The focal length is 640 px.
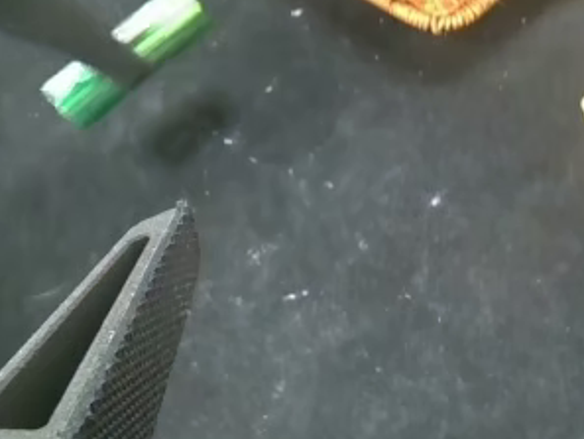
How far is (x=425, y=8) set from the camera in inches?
12.97

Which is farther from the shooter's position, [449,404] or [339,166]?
[339,166]

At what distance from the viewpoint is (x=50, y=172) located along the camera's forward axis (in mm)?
370

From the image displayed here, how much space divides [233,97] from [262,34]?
4.7 cm

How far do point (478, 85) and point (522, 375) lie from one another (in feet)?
0.484

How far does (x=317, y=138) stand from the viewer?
323mm

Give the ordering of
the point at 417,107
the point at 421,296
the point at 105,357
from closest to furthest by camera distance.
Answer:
the point at 105,357
the point at 421,296
the point at 417,107

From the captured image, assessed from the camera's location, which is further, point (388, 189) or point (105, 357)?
point (388, 189)

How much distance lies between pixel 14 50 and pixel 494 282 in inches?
13.69

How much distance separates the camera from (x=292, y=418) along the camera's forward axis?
9.79 inches

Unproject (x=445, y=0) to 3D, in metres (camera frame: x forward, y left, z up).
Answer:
(0.322, -0.078, 0.110)

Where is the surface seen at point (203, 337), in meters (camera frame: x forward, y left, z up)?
(0.282, 0.037, -0.051)

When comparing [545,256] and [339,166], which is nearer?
[545,256]

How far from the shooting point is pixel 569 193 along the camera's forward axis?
260mm

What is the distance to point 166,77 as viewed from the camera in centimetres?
38.4

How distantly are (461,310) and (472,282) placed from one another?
0.013m

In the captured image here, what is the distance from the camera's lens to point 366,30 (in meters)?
0.353

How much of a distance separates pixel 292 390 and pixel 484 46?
0.195 meters

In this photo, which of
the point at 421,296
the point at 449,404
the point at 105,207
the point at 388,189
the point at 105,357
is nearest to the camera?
the point at 105,357

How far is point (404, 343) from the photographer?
0.250 meters

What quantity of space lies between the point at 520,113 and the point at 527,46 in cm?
4.3

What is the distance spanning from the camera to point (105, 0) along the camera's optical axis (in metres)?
0.445

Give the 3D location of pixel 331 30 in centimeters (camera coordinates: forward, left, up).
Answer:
(36.1, -2.3, 10.4)
